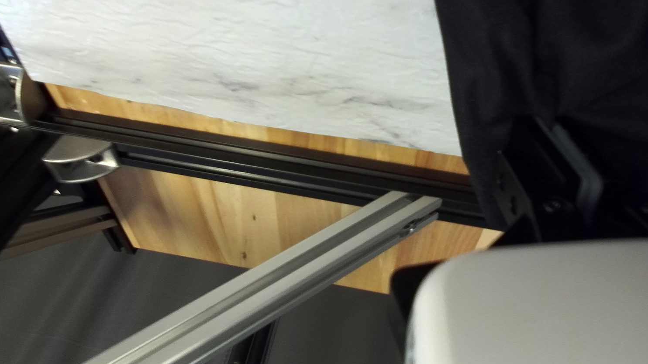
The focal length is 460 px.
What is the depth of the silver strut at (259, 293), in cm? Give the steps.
Physical size ~ 2.5 cm
Edges: (247, 271), (274, 319)
Apparent size = sqrt((274 - 247)**2 + (319 - 271)**2) = 55 px
Distance from the camera = focal length * physical size / apparent size = 460 * 2.5 / 55 = 20.9 cm
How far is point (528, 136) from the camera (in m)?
0.141
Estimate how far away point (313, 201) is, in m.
0.303
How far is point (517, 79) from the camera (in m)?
0.162
